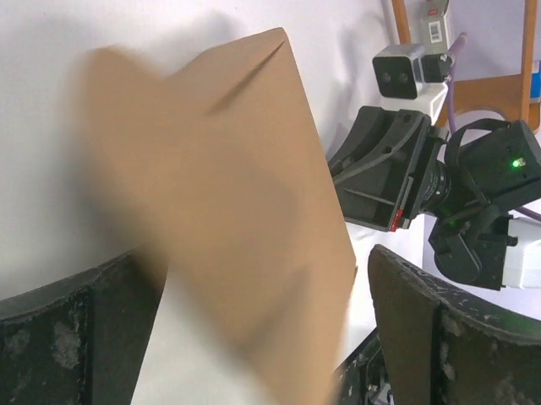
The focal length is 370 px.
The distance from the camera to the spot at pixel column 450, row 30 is 21.3 in.
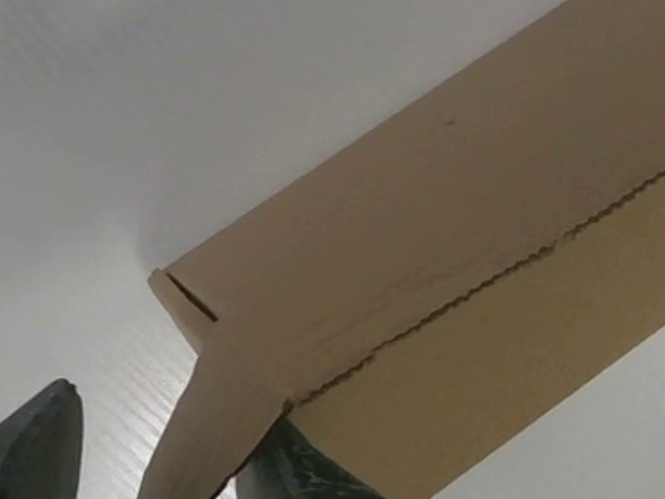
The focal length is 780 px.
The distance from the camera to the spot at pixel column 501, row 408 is 6.3 in.
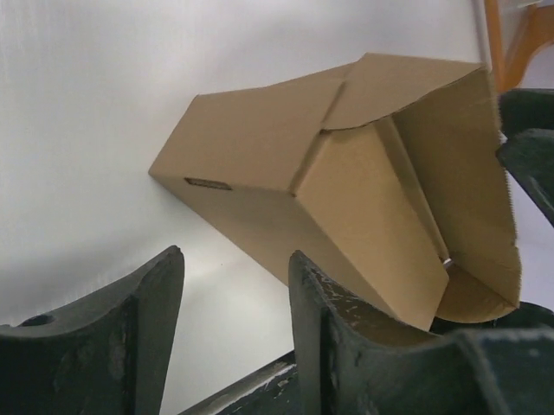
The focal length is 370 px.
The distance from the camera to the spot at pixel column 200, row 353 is 8.8 in.
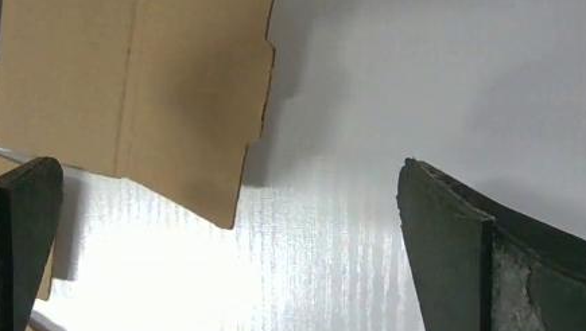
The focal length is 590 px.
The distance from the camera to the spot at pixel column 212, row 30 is 7.2 in.
